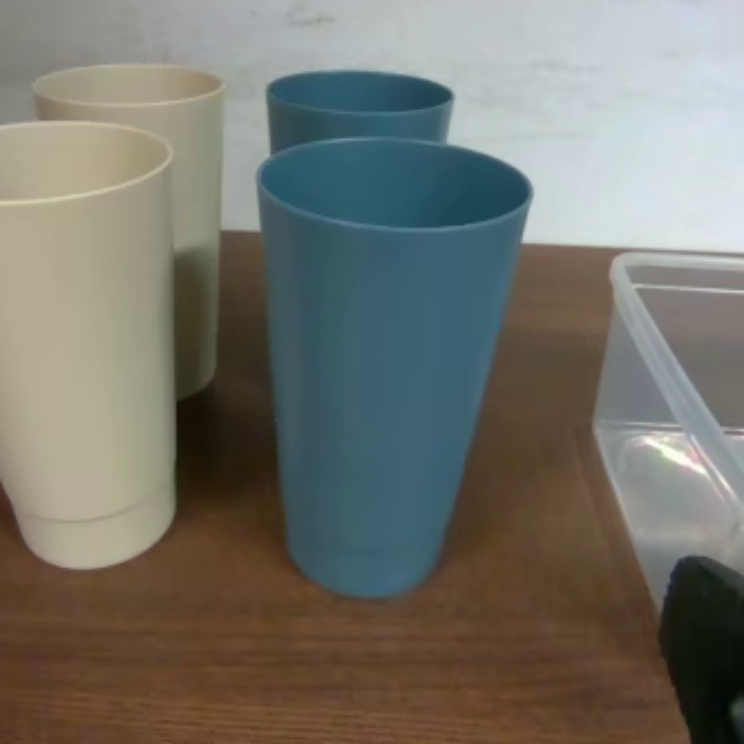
how long is the blue cup at pixel <403, 320> actually, not in the image
a) 36.3 centimetres b) 18.0 centimetres
b)
For a two-finger grasp, how wide is the blue cup at pixel <403, 320>?
a) 7.4 centimetres b) 13.3 centimetres c) 2.3 centimetres d) 4.1 centimetres
a)
